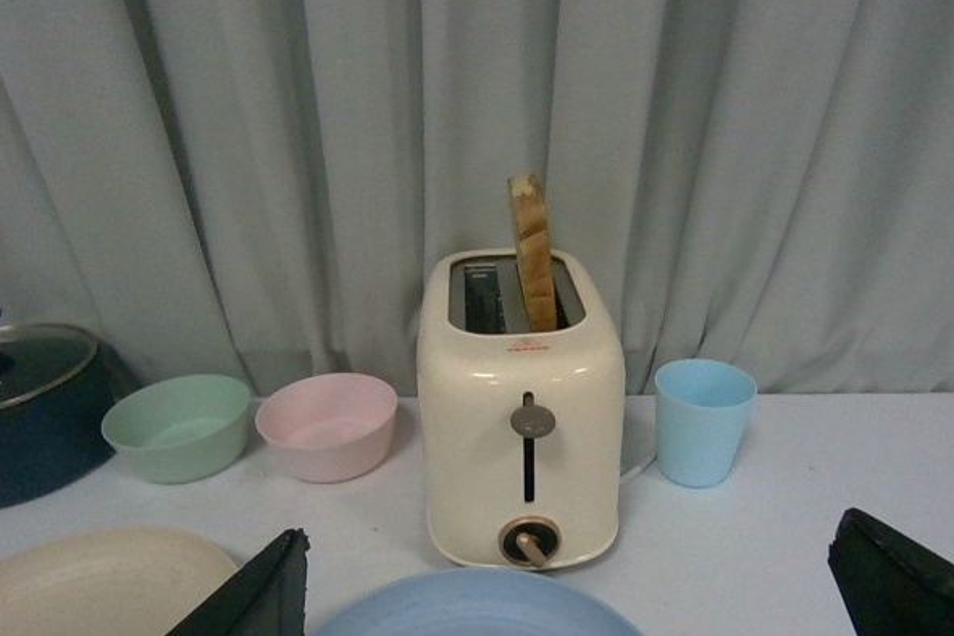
Query: If the cream toaster drifted to the left in the image and the light blue cup didn't move, would the two get closer horizontally?
Result: No
Query: Pushing the light blue cup away from the cream toaster: right or left, camera view?
Result: Right
